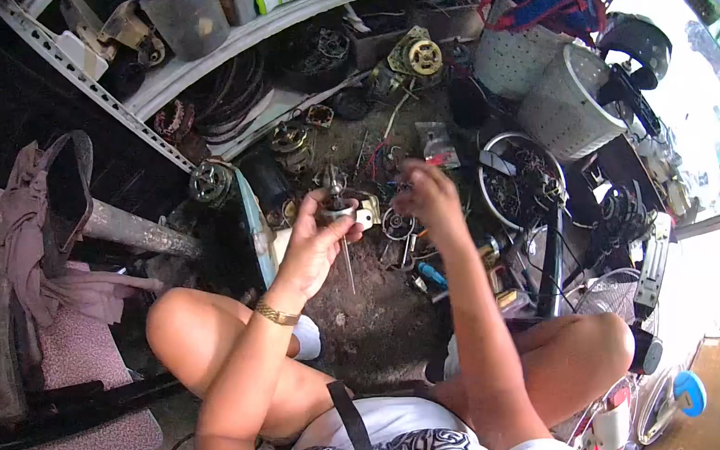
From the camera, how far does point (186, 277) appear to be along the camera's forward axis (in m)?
0.742

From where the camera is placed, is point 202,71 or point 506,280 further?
point 506,280

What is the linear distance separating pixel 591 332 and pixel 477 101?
80.1 centimetres

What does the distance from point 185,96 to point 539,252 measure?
3.508 ft

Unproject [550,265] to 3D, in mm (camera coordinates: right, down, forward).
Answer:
(460, 88, 576)

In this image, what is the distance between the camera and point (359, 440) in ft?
0.801

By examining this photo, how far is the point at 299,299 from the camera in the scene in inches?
12.75

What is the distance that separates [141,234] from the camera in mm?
429

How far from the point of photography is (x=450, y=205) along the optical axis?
377 mm

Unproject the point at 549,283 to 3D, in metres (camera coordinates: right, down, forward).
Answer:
(0.446, 0.130, 0.558)

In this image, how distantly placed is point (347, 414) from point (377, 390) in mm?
467

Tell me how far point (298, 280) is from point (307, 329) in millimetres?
375

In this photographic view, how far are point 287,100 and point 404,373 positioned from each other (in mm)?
867

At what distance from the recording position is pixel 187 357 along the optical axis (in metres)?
0.289

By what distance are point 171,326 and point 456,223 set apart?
1.314 feet

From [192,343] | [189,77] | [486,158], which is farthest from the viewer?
[486,158]

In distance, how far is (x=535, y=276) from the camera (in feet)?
2.333

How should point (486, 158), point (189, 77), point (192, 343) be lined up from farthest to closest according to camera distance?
point (486, 158)
point (189, 77)
point (192, 343)

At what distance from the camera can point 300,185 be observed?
776mm

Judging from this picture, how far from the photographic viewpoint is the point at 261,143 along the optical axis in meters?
0.802

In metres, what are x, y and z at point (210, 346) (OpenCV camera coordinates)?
(-0.190, 0.152, 0.305)

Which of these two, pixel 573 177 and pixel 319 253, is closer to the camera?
pixel 319 253
